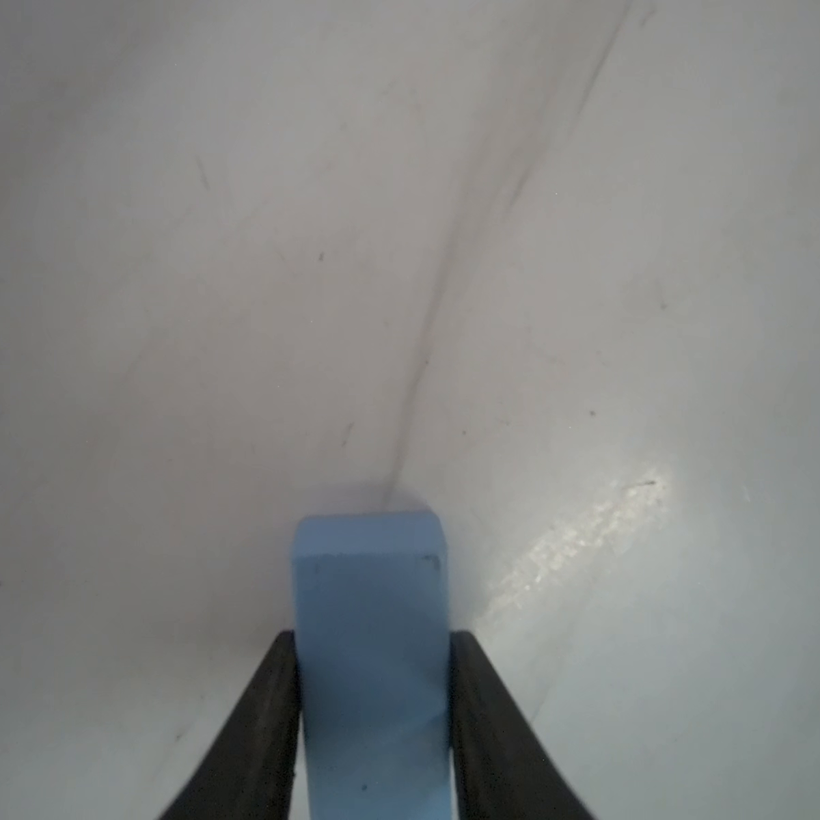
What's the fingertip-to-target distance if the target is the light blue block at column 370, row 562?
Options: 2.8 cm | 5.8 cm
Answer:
2.8 cm
